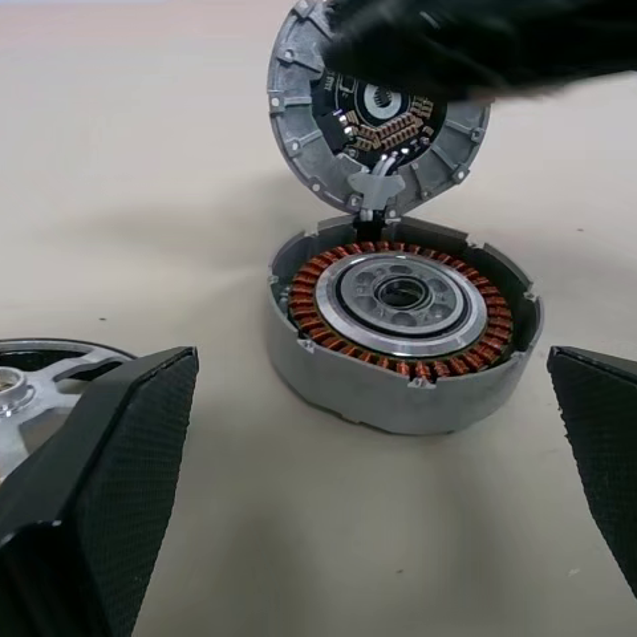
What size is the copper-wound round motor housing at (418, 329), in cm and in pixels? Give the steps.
True span ≈ 8.6 cm
Opposite edges: (268, 288), (529, 360)
Apparent span = √((529 - 268)² + (360 - 288)²) = 271 px
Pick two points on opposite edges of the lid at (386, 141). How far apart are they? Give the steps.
True span ≈ 8.6 cm
Opposite edges: (270, 67), (455, 185)
Apparent span = √((455 - 270)² + (185 - 67)²) = 219 px
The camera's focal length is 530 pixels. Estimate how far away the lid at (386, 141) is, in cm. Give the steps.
Depth = focal length · true span / apparent span = 530 · 8.6 / 219 = 20.8 cm
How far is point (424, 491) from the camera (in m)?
0.149
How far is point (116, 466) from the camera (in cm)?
6.6
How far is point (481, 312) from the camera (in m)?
0.177
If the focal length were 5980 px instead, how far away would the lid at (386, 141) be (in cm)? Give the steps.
Depth = focal length · true span / apparent span = 5980 · 8.6 / 219 = 234.8 cm
